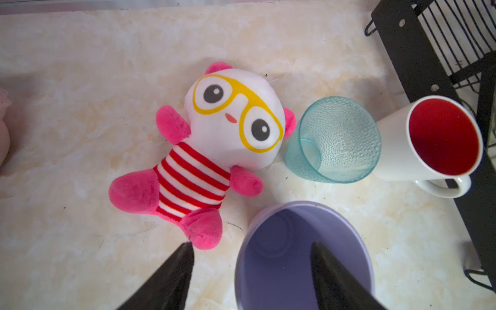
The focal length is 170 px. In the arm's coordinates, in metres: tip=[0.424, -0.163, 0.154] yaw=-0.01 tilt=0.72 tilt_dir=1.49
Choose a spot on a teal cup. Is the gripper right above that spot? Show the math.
Teal cup: pixel (335, 139)
Going straight down, the gripper lands at: (249, 245)
Gap right in the picture ≈ 0.111 m
Gap up in the picture ≈ 0.093 m
Picture right, in the arm's axes = (cos(yaw), sin(yaw)) = (cos(-0.01), sin(-0.01)) = (1.000, -0.010)
Picture up, in the arm's axes = (-sin(yaw), cos(yaw)) = (0.010, 1.000)
Move = gap right × picture right + gap up × picture up = 0.111 × (1.000, -0.010) + 0.093 × (0.010, 1.000) = (0.112, 0.092) m
Target = tip + move = (0.424, -0.163) + (0.112, 0.092) = (0.536, -0.071) m
Length of the move = √(0.112² + 0.092²) = 0.145 m
Lined up (within 0.02 m)? 0.145 ≥ 0.02, so no
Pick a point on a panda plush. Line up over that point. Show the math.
Panda plush: pixel (214, 134)
Going straight down, the gripper lands at: (249, 245)
Gap right in the picture ≈ -0.031 m
Gap up in the picture ≈ 0.084 m
Picture right, in the arm's axes = (cos(yaw), sin(yaw)) = (cos(-0.01), sin(-0.01)) = (1.000, -0.010)
Picture up, in the arm's axes = (-sin(yaw), cos(yaw)) = (0.010, 1.000)
Move = gap right × picture right + gap up × picture up = -0.031 × (1.000, -0.010) + 0.084 × (0.010, 1.000) = (-0.030, 0.084) m
Target = tip + move = (0.424, -0.163) + (-0.030, 0.084) = (0.394, -0.079) m
Length of the move = √((-0.030)² + 0.084²) = 0.089 m
Lined up before the move (within 0.02 m)? 0.089 ≥ 0.02, so no
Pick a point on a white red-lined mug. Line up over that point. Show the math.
White red-lined mug: pixel (440, 139)
Going straight down, the gripper lands at: (249, 245)
Gap right in the picture ≈ 0.241 m
Gap up in the picture ≈ 0.092 m
Picture right, in the arm's axes = (cos(yaw), sin(yaw)) = (cos(-0.01), sin(-0.01)) = (1.000, -0.010)
Picture up, in the arm's axes = (-sin(yaw), cos(yaw)) = (0.010, 1.000)
Move = gap right × picture right + gap up × picture up = 0.241 × (1.000, -0.010) + 0.092 × (0.010, 1.000) = (0.242, 0.090) m
Target = tip + move = (0.424, -0.163) + (0.242, 0.090) = (0.666, -0.073) m
Length of the move = √(0.242² + 0.090²) = 0.258 m
Lined up before the move (within 0.02 m)? 0.258 ≥ 0.02, so no
